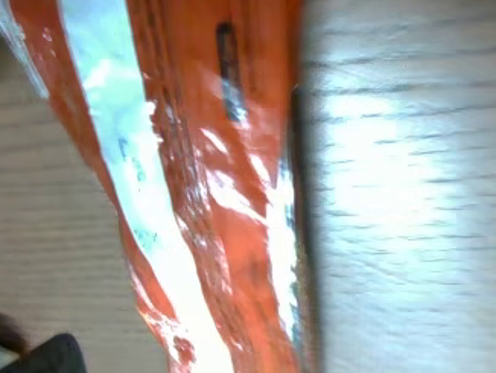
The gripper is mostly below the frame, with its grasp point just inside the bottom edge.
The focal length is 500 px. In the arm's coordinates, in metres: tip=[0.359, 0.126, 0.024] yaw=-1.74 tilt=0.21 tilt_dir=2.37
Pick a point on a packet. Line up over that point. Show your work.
Packet: at (143, 2)
Going straight down, the gripper lands at: (322, 250)
Error right in the image ~ -0.027 m
Error up in the image ~ 0.063 m
Image right, in the arm's axes = (cos(yaw), sin(yaw)) = (cos(-1.74), sin(-1.74)) = (-0.168, -0.986)
Image up, in the arm's axes = (-sin(yaw), cos(yaw)) = (0.986, -0.168)
Move = error right * image right + error up * image up = -0.027 * (-0.168, -0.986) + 0.063 * (0.986, -0.168) = (0.067, 0.016) m
New position = tip + move = (0.359, 0.126) + (0.067, 0.016) = (0.426, 0.142) m
Length of the move = sqrt(0.067**2 + 0.016**2) = 0.069 m
Already lined up (within 0.02 m)? 0.069 >= 0.02, so no
